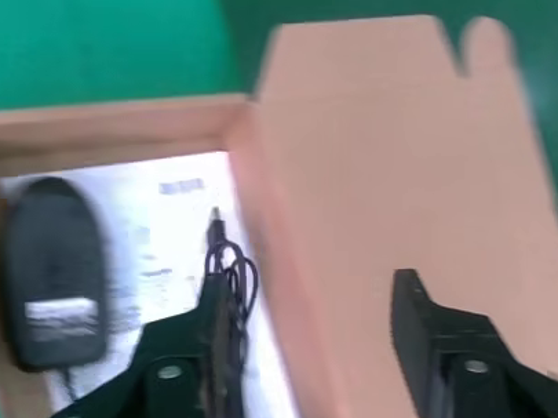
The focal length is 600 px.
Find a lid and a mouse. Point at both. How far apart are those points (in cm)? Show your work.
Lid: pixel (404, 193), depth ≈ 42.5 cm
Mouse: pixel (53, 275), depth ≈ 31.6 cm
Difference in the image plane ≈ 21.6 cm
Depth difference = 42.5 - 31.6 = 10.9 cm
Distance = √(difference in the image plane² + depth difference²) = √(21.6² + 10.9²) = 24.2 cm
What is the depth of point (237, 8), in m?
0.464
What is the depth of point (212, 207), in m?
0.415
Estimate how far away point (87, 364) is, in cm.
32.5
